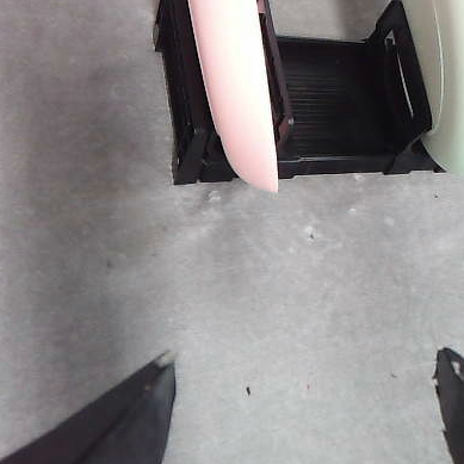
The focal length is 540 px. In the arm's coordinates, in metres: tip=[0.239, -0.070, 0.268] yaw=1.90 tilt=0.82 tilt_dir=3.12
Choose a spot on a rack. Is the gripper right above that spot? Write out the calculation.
Rack: at (323, 106)
Where the gripper would land: (177, 432)
Offset right in the image ≈ 0.094 m
Offset up in the image ≈ 0.250 m
Image right, in the arm's axes = (cos(yaw), sin(yaw)) = (cos(1.90), sin(1.90)) = (-0.323, 0.946)
Image up, in the arm's axes = (-sin(yaw), cos(yaw)) = (-0.946, -0.323)
Move = offset right * image right + offset up * image up = 0.094 * (-0.323, 0.946) + 0.250 * (-0.946, -0.323) = (-0.267, 0.008) m
Goal = tip + move = (0.239, -0.070) + (-0.267, 0.008) = (-0.028, -0.062) m
Distance to move = sqrt((-0.267)^2 + 0.008^2) = 0.267 m
Lined up (within 0.02 m)? 0.267 >= 0.02, so no
